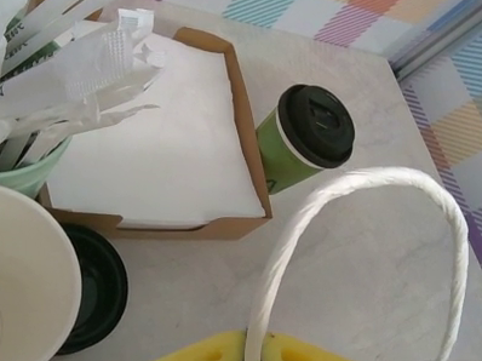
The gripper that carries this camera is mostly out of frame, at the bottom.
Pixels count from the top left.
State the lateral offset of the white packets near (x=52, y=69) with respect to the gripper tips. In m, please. 0.053 meters to the left
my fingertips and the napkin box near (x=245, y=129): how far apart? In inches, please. about 15.9 inches
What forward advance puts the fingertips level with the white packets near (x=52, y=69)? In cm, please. about 5.9 centimeters
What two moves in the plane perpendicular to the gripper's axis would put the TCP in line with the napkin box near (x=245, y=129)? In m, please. 0.005 meters to the left, 0.095 meters down
